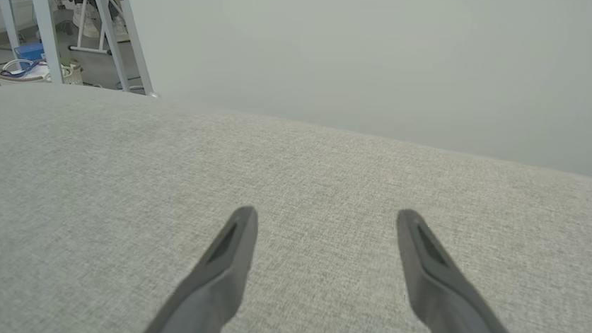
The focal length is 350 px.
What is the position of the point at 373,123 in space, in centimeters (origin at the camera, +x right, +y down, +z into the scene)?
(12.1, -6.7, 54.4)

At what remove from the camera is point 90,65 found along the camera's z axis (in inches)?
77.76

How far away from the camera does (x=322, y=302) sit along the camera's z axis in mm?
136

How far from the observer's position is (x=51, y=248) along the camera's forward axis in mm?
170

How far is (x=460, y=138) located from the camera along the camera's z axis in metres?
0.489

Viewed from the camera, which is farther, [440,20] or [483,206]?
[440,20]

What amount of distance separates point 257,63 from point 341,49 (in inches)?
6.08

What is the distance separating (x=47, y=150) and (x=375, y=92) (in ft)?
1.341

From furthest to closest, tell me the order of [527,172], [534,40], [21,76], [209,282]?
[21,76] → [534,40] → [527,172] → [209,282]

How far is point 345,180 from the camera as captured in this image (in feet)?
0.711

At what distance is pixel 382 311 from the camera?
13.1cm

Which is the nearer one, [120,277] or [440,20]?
[120,277]

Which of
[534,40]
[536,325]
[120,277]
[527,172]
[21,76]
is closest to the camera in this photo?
[536,325]

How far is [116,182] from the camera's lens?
8.69 inches

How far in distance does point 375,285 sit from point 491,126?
0.410 meters

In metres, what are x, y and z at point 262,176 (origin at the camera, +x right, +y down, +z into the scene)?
(-0.021, 0.007, 0.222)

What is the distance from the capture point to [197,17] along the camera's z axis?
610mm

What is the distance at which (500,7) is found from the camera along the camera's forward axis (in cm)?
39.6

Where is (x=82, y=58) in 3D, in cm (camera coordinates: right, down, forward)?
(-127.3, -64.4, 214.1)

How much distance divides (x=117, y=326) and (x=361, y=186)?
0.469ft

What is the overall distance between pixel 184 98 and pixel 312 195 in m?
0.595

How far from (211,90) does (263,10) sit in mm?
196
